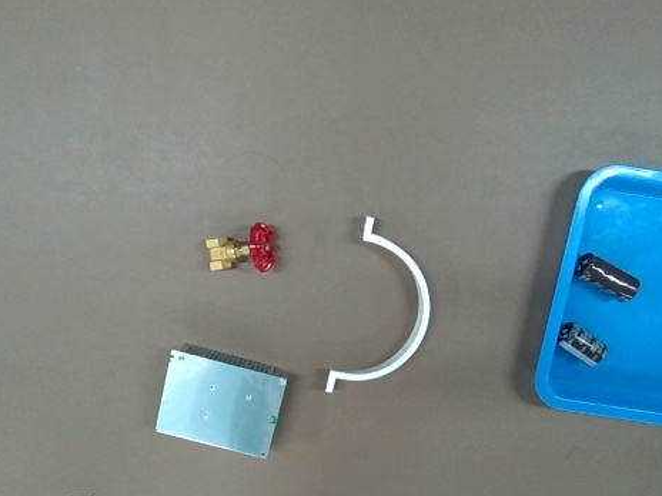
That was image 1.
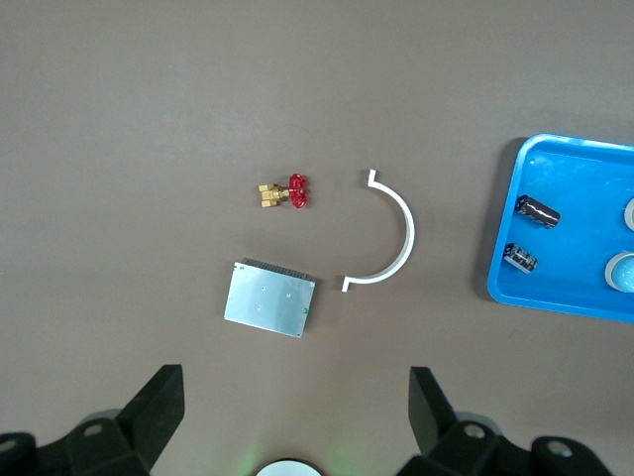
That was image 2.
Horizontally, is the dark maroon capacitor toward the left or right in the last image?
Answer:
right
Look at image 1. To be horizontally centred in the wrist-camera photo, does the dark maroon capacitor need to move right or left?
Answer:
left
